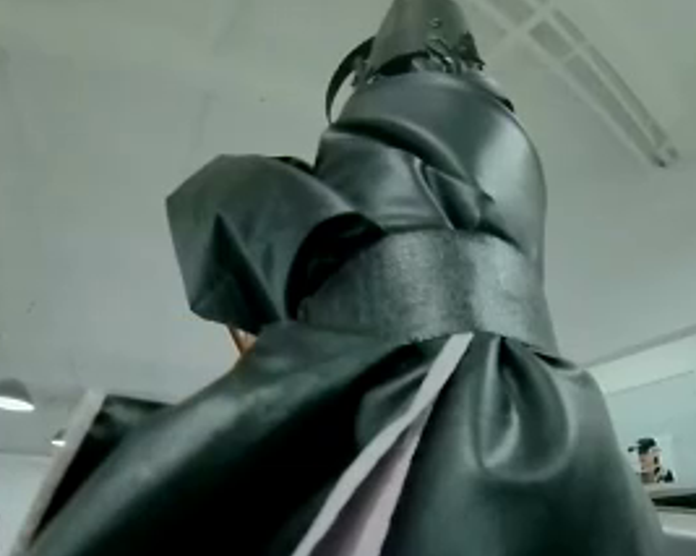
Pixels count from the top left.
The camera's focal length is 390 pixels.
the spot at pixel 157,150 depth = 3.0 m
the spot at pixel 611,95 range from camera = 2.1 m
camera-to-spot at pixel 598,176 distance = 2.8 m
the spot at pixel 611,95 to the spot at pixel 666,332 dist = 1.6 m
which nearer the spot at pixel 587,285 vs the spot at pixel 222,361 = the spot at pixel 587,285
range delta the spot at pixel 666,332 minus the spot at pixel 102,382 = -3.8 m
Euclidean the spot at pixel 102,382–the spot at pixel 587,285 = 6.7 m
